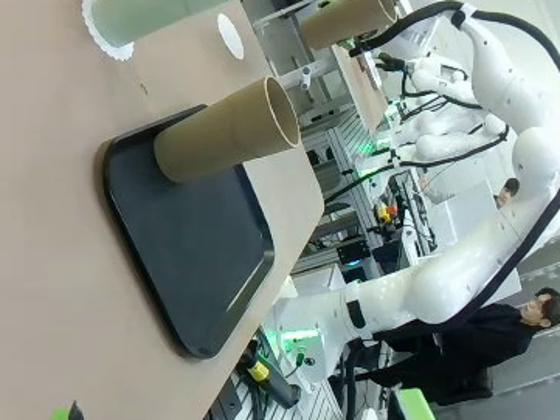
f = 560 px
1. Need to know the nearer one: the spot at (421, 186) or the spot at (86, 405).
the spot at (86, 405)
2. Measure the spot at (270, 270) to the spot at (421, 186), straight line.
2.62 meters
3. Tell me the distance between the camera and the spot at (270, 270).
0.83 meters
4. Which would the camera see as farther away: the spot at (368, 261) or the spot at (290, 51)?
the spot at (290, 51)
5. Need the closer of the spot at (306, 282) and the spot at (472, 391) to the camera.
the spot at (306, 282)
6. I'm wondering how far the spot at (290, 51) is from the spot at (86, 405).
4.52 meters
